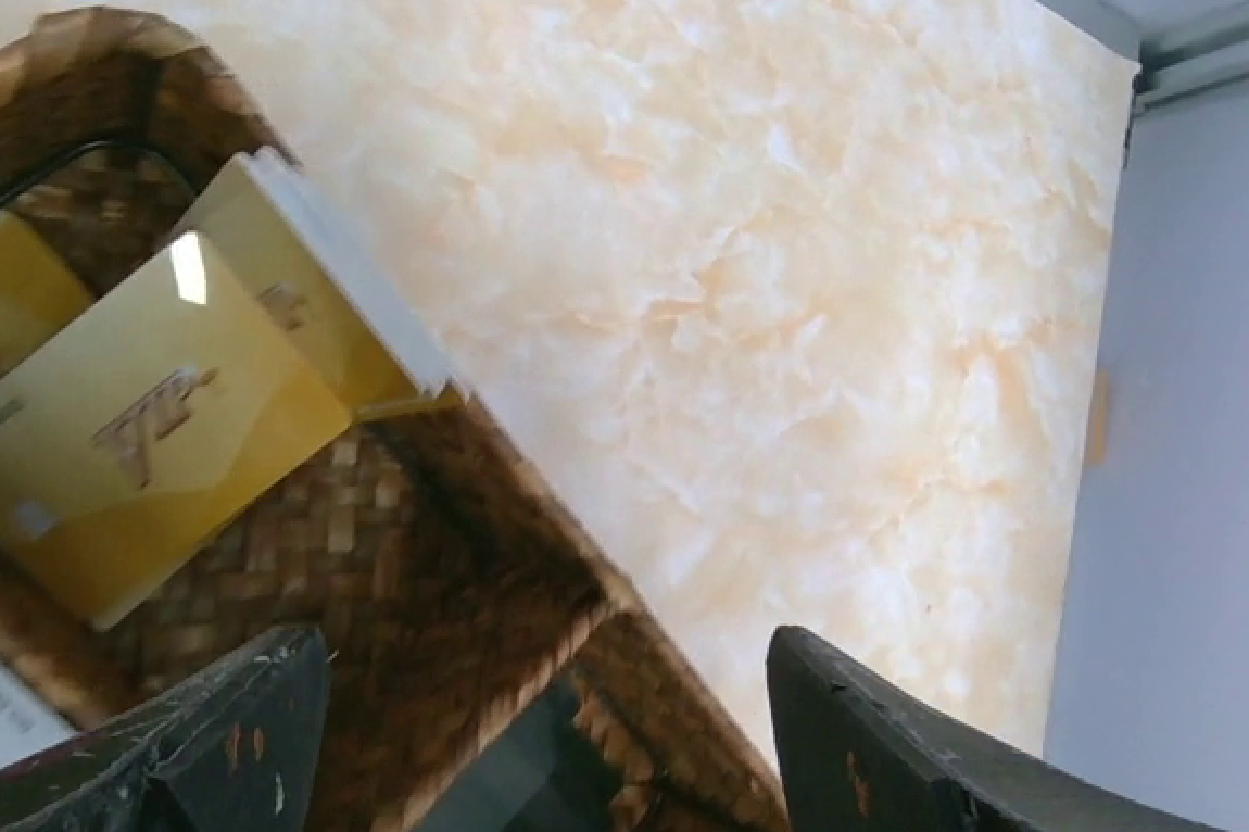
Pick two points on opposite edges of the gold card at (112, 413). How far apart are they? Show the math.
Physical size ≈ 5.5 cm
Edges: (52, 340), (213, 534)
Size in the image = √((213 − 52)² + (534 − 340)²) = 252 px
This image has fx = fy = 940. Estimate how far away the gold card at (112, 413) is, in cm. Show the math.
Depth = focal length × physical size ÷ size in the image = 940 × 5.5 ÷ 252 = 20.5 cm
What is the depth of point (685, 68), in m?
0.312
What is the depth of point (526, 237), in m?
0.289
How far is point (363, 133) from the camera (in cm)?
26.2
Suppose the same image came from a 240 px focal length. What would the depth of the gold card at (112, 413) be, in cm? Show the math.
Depth = focal length × physical size ÷ size in the image = 240 × 5.5 ÷ 252 = 5.2 cm
